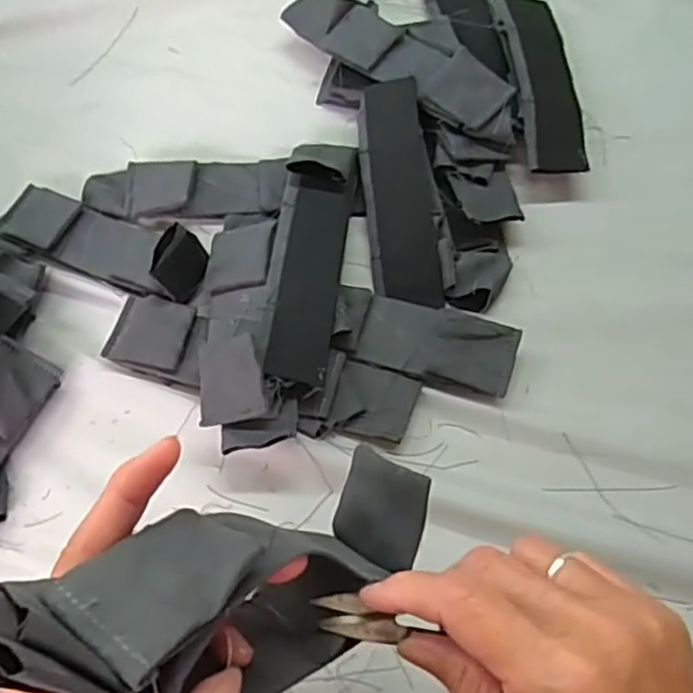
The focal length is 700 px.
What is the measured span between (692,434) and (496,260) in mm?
164

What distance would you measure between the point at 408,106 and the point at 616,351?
0.734 feet

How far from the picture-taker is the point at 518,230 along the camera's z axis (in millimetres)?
490

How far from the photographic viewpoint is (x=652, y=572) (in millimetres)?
390

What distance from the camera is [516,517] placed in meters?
0.41

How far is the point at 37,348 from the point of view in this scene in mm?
467

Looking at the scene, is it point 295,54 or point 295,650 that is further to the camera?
point 295,54

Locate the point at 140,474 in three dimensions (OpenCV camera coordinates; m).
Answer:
(-0.066, 0.041, 0.224)

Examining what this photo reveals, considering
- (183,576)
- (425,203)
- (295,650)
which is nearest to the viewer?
(183,576)

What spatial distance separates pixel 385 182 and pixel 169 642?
14.35 inches

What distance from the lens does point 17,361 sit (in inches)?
17.22

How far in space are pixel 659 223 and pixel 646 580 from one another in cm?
24.3

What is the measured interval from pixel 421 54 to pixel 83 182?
267 mm

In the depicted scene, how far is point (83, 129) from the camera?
1.819ft

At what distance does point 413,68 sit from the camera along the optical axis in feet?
1.66

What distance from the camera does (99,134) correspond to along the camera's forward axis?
0.55 metres

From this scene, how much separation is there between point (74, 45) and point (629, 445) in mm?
537

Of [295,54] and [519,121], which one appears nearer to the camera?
[519,121]

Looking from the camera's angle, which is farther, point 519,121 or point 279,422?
point 519,121

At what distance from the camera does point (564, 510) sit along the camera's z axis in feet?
1.34

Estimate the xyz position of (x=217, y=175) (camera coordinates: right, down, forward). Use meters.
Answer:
(-0.095, -0.127, 0.515)

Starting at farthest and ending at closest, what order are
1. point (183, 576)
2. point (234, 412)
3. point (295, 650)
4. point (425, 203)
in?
point (425, 203), point (234, 412), point (295, 650), point (183, 576)

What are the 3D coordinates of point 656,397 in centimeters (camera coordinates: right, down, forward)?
(19.3, 3.2, 43.4)
